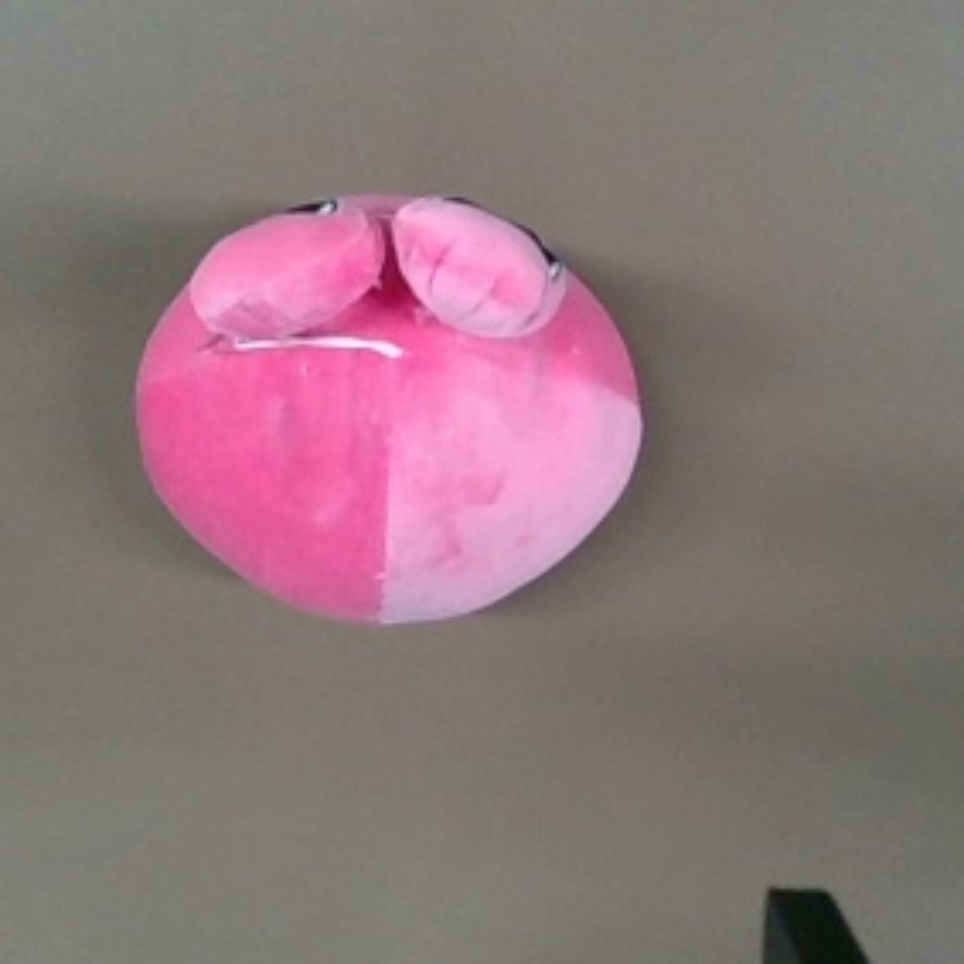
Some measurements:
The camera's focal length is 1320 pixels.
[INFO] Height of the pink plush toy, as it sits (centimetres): 17
